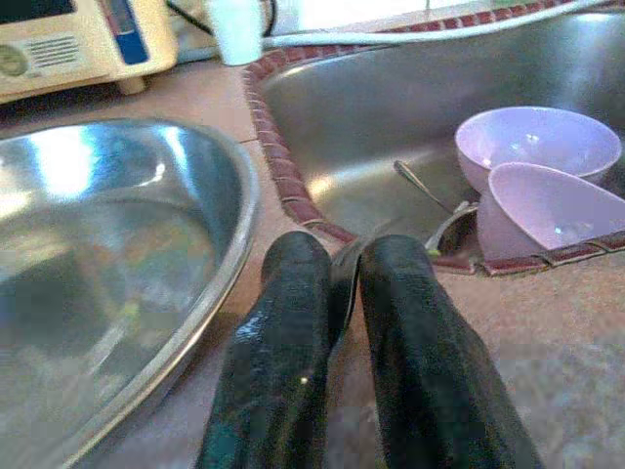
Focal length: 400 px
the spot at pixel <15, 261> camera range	16.1cm
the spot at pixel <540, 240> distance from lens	22.4cm
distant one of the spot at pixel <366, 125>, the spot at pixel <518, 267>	the spot at pixel <366, 125>
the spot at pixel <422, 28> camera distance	39.5cm
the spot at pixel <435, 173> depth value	42.0cm
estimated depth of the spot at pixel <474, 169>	37.1cm
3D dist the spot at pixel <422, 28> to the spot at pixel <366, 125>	11.0cm
